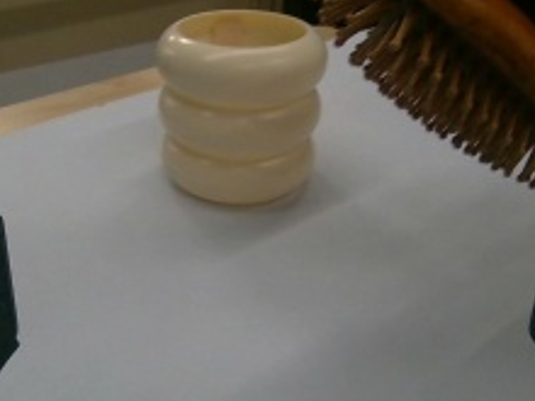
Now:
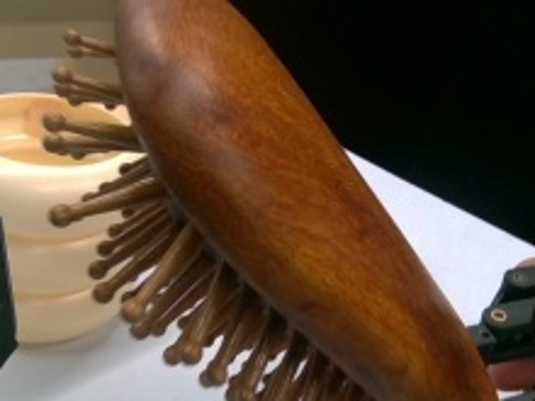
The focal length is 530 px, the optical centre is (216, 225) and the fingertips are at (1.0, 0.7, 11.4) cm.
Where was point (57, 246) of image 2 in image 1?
[259, 115]
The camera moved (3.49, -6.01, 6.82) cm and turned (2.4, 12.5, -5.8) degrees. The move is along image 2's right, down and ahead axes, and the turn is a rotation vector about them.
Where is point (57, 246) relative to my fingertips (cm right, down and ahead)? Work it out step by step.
Match in image 1: (259, 115)
Lens distortion: small
Without the rotation = (259, 115) rotated by (-2.4, -12.5, 5.8) degrees = (153, 137)
Shift in y = 137 - 246 = -109 px
Pixels from centre = 137 - 225 = -88 px
Depth = (focal length * move down - pixels from centre * move ahead) / shift = (530 * (-6.01) - (-88) * 6.82) / (-109) = (-3185.3 - (-600.16)) / (-109) = -2585.14 / (-109) = 23.7 cm
Right of the camera = (x - centre x) * depth / focal length = (57 - 216) * 23.7 / 530 = -7.1 cm
Down from the camera = (y - centre y) * depth / focal length = (246 - 225) * 23.7 / 530 = 0.9 cm
Offset = (right, down, depth) - fingertips = (-7.1, 0.9, 23.7) - (1.0, 0.7, 11.4) = (-8.1, 0.2, 12.3) cm
Between the fingers? no
